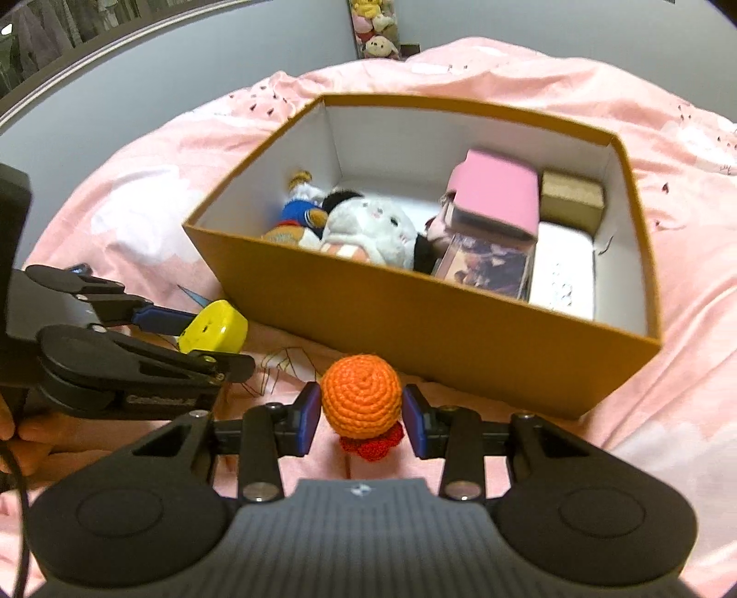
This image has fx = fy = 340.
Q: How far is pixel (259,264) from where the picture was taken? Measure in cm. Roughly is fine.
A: 20 centimeters.
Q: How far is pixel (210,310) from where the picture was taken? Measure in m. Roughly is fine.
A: 0.21 meters.
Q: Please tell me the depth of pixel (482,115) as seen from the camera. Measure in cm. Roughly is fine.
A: 26 centimeters.
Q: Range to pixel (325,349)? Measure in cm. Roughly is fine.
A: 26 centimeters.
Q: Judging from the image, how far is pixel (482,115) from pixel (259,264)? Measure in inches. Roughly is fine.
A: 9 inches.
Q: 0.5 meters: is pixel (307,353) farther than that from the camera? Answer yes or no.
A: No.
